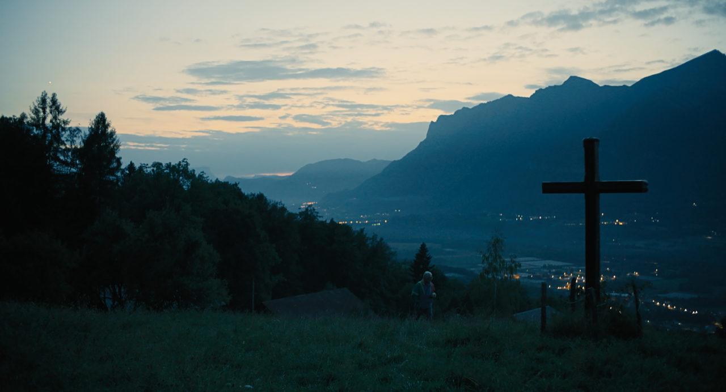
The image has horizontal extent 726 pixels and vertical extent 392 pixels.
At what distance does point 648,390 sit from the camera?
21.9 feet

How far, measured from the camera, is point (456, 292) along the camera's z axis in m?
53.7

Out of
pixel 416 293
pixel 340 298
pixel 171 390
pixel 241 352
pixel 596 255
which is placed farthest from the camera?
pixel 340 298

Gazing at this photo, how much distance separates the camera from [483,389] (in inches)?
271

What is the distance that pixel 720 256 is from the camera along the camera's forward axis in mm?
73250

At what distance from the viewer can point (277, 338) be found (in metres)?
9.70

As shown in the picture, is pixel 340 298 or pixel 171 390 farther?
pixel 340 298

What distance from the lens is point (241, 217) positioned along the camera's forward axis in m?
39.2

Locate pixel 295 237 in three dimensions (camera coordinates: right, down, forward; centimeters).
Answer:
(-656, 398, 4909)

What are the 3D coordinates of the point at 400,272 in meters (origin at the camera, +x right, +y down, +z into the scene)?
(4.70, 9.66, 64.19)

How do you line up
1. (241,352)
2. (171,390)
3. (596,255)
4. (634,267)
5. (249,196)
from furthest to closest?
(634,267) → (249,196) → (596,255) → (241,352) → (171,390)

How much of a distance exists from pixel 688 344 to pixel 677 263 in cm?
7217

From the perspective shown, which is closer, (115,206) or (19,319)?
(19,319)

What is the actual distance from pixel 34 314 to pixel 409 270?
59.0 metres

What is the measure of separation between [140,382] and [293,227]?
42.5 m

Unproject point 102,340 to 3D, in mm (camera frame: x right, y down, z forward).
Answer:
(-4540, 2520, 8852)

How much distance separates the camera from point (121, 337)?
9070 millimetres

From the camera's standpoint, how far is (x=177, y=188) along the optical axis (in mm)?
40000

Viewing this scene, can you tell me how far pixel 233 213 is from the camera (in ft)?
128

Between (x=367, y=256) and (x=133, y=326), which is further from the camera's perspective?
(x=367, y=256)

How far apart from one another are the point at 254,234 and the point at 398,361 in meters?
32.1

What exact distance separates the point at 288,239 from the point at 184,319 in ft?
120

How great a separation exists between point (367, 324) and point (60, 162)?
38.4 m
